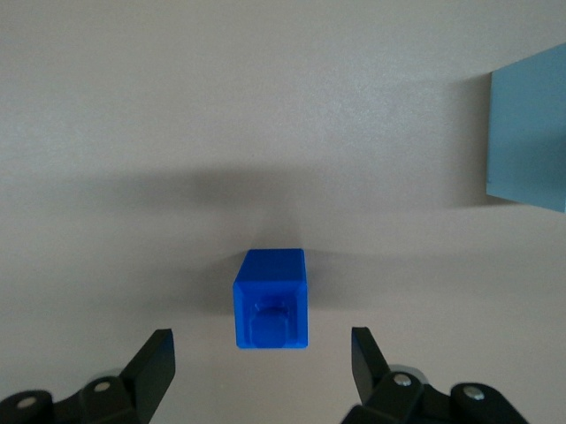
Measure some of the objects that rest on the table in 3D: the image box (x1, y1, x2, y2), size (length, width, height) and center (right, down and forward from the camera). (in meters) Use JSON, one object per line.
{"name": "blue plastic block", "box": [233, 249, 308, 349], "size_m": [0.043, 0.043, 0.080], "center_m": [-0.006, 0.055, 0.235]}

